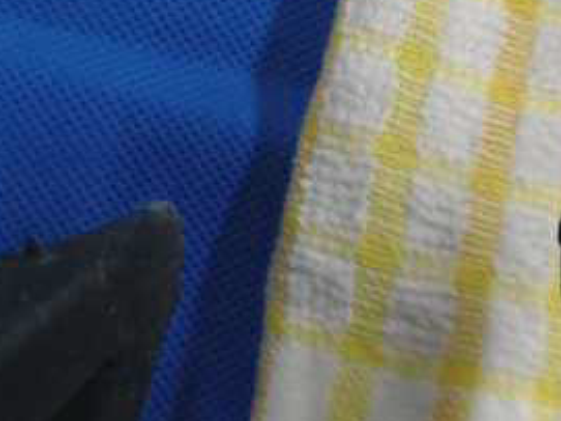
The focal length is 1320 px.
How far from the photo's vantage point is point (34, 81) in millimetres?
177

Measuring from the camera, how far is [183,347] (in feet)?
0.580

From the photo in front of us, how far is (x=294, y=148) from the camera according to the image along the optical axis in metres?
0.179

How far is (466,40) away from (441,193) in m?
0.021

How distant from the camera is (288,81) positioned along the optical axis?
0.181m

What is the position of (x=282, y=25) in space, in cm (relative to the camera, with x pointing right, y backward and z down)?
(0.0, -18.2, -2.6)

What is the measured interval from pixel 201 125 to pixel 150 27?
0.051ft

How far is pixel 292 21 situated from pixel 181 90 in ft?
0.060

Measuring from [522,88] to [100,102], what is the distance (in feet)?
0.187

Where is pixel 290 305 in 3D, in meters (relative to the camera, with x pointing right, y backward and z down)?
(0.001, -0.171, 0.012)

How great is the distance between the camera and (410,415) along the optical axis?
0.562 feet

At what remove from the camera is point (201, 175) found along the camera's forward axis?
0.583 feet

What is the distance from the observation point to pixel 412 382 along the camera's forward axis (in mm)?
172

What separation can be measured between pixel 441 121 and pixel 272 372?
4.0 centimetres

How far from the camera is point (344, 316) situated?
0.171 meters

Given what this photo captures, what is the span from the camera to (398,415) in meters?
0.171

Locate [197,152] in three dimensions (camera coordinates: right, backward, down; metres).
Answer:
(-0.011, -0.178, -0.008)

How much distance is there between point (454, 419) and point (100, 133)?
0.060 metres
